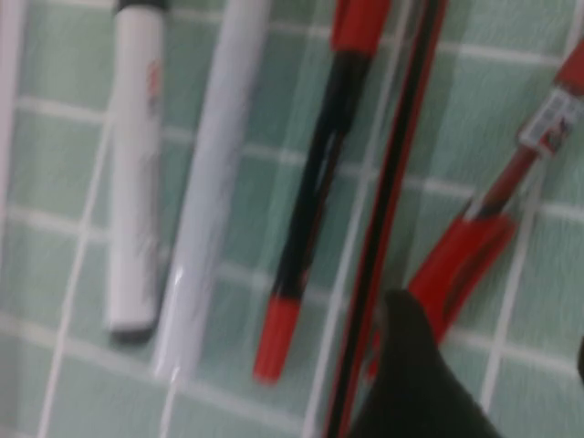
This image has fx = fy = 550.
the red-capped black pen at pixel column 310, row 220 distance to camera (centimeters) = 17.0
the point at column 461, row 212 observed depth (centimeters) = 16.0
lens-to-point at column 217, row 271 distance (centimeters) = 18.5
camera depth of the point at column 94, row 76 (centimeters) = 20.2
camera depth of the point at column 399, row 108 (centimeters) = 16.9
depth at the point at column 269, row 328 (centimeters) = 17.1
